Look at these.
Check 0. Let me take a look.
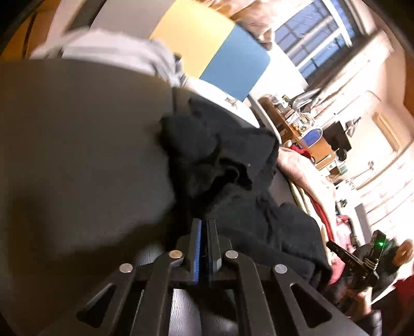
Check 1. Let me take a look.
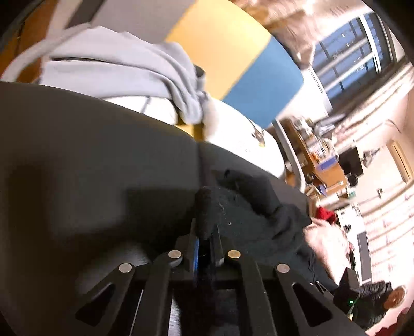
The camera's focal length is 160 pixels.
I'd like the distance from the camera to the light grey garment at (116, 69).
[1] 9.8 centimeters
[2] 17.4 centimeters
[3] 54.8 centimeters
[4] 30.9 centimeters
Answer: 4
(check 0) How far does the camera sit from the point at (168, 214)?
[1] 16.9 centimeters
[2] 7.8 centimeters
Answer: 1
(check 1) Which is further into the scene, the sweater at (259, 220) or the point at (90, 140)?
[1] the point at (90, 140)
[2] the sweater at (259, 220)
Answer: 2
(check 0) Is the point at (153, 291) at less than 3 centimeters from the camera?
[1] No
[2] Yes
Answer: 1
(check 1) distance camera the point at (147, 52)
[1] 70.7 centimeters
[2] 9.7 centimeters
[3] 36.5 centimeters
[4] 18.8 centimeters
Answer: 3
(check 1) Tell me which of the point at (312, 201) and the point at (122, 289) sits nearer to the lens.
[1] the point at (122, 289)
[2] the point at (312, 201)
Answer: 1
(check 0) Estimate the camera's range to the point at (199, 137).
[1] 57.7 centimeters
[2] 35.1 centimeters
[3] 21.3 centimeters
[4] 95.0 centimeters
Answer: 3
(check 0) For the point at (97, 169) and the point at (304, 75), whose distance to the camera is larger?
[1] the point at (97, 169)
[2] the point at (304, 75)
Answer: 2
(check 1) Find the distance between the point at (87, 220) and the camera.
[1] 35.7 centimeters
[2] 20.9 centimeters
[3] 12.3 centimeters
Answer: 3
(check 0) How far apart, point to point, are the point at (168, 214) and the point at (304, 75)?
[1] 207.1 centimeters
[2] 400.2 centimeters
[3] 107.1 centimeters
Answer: 1
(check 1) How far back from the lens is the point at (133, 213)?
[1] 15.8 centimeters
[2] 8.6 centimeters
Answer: 1
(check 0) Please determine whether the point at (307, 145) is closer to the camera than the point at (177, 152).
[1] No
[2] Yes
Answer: 1
